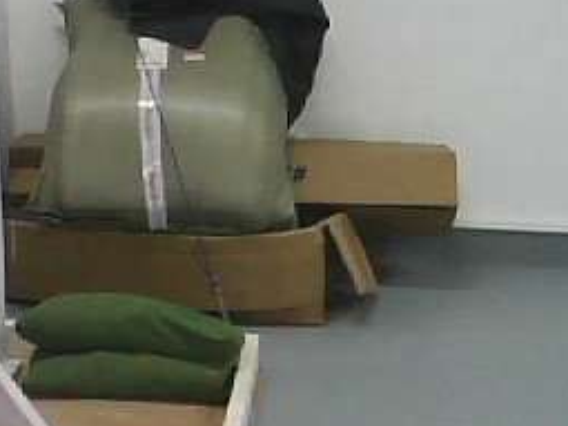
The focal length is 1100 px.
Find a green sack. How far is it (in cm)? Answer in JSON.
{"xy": [83, 320], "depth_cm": 227.3}
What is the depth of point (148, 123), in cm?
261.2
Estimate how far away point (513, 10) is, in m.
2.959
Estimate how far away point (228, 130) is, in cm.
261.7
